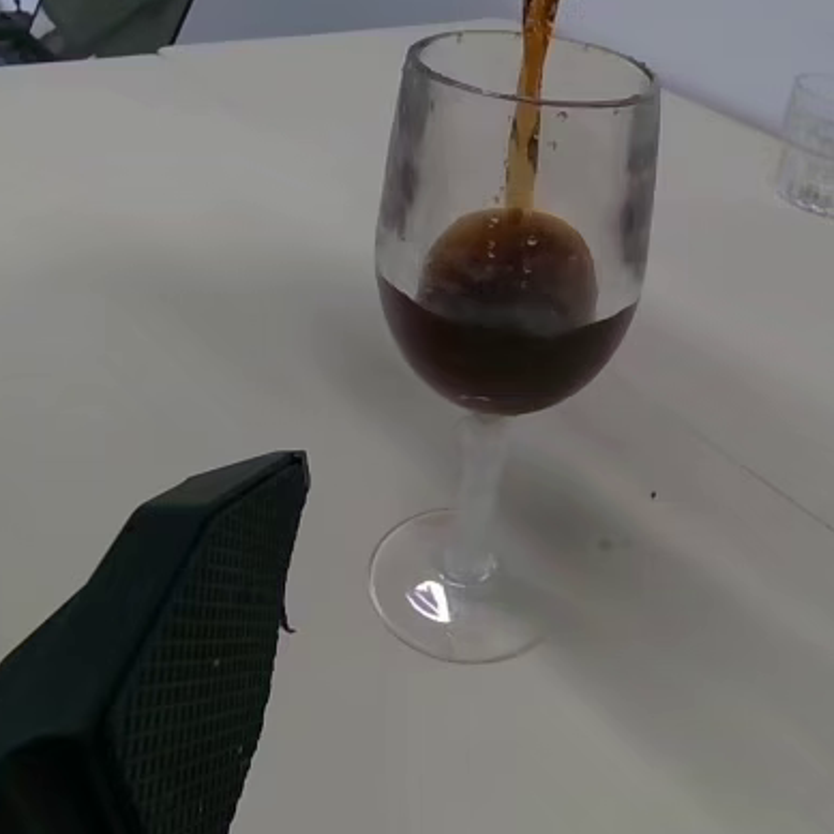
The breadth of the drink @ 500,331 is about 2.1 inches.
